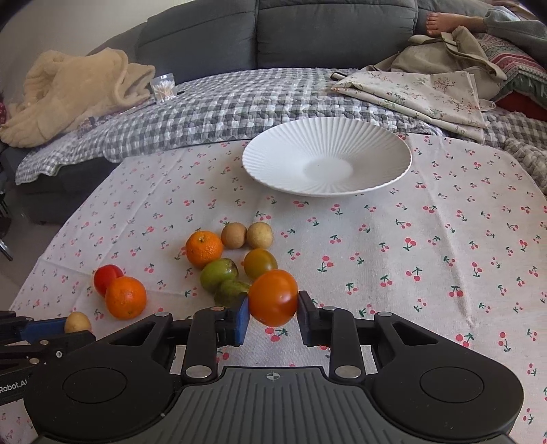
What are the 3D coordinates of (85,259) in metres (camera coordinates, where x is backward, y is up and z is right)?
(-0.289, -0.033, -0.266)

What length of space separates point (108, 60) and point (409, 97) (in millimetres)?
1226

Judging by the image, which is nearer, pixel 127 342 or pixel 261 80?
pixel 127 342

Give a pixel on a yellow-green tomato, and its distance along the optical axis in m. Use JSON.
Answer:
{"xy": [260, 263], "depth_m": 0.219}

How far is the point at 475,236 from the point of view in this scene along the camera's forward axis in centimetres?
21.8

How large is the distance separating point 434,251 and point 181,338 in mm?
237

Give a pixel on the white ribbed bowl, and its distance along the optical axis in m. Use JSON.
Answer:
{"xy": [291, 150], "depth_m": 0.360}

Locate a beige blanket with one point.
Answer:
(75, 89)

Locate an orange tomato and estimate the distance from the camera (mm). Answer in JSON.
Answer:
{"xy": [273, 297], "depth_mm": 128}

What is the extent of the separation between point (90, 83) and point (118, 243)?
1046mm

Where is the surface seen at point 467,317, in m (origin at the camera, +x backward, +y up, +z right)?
(-0.162, -0.068, 0.163)

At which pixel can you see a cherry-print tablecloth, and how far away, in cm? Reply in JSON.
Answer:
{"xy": [427, 256], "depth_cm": 21.6}

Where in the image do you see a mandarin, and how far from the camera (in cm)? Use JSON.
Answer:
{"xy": [203, 248], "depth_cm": 23.4}

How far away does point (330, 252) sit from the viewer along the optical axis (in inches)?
9.51

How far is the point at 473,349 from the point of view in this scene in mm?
142

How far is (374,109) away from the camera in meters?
0.39

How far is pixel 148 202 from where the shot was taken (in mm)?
359

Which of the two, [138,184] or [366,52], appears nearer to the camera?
[138,184]

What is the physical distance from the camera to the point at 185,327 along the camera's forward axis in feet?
0.29

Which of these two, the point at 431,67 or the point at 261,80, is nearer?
the point at 431,67

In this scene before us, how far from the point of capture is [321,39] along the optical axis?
664 millimetres

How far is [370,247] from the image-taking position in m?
0.23

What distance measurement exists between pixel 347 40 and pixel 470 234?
0.77 m
